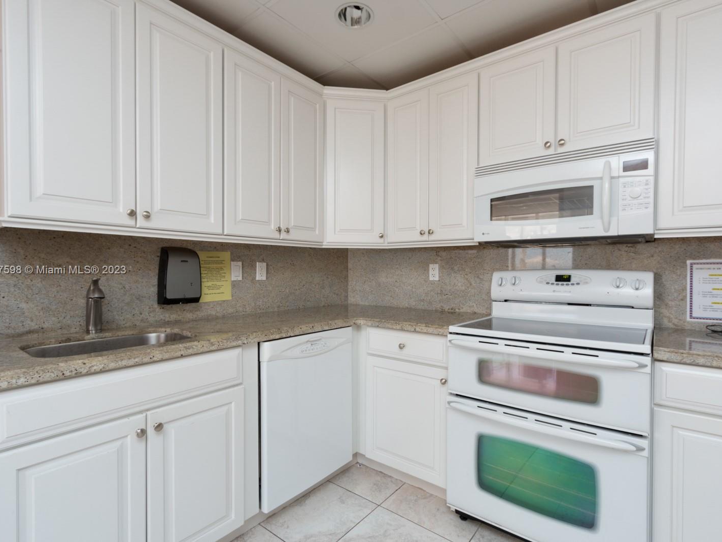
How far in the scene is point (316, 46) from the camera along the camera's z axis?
205cm

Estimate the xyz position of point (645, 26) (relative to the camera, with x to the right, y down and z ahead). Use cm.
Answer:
(119, -102, 150)

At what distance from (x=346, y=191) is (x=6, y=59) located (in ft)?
5.04

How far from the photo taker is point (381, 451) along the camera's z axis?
2.09 metres

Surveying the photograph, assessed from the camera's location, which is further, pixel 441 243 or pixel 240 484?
pixel 441 243

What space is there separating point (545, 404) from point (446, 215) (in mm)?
1086

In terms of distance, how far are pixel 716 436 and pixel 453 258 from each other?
1455mm

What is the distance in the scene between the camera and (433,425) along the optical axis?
1.88 metres

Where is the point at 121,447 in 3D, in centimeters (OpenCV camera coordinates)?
(-79, 58, 122)

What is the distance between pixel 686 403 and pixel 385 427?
137cm

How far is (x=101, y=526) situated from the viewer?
1.18 m

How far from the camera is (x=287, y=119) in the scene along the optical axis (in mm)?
2060

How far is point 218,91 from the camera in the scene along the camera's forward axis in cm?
174

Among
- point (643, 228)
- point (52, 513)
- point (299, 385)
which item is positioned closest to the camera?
point (52, 513)

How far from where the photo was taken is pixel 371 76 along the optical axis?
2397 millimetres

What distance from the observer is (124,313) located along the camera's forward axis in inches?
68.8

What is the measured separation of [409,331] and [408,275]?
0.70m

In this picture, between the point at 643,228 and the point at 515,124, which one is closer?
the point at 643,228

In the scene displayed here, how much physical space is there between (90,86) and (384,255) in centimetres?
187

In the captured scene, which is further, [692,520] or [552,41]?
[552,41]

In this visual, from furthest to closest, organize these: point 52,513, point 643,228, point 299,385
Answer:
1. point 299,385
2. point 643,228
3. point 52,513

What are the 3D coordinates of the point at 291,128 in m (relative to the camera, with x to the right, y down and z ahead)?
(-0.39, -0.81, 2.09)

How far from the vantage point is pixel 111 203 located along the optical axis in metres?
1.42
